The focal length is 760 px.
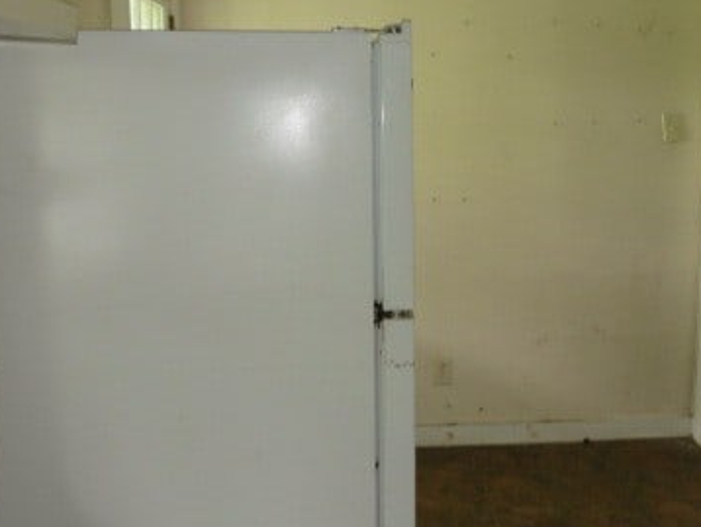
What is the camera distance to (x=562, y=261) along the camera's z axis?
3317mm

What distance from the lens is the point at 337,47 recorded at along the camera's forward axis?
1.30 meters

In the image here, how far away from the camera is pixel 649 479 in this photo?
310 cm

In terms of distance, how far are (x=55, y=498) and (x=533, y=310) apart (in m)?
2.32

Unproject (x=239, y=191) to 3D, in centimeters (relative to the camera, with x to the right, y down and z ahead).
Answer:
(-19, -13, 136)

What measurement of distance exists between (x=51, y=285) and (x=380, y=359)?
59 cm

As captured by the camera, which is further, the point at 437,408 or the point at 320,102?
the point at 437,408

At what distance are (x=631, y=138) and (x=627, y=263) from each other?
0.56m

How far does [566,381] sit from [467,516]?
862 millimetres

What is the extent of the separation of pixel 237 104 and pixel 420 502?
214 cm

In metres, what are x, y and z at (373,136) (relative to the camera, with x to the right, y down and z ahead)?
(0.04, -0.22, 1.33)

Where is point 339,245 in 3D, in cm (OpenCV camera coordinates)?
(-2, -3, 136)

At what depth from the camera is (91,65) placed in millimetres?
1328

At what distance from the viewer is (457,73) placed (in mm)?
3167

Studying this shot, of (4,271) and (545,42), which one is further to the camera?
(545,42)

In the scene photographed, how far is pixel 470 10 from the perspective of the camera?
3.13 m

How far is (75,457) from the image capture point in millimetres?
1472

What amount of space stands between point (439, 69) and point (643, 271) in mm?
1283

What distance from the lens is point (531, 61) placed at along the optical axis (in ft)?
10.4

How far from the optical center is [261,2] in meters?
3.15

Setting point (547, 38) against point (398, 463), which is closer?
point (398, 463)
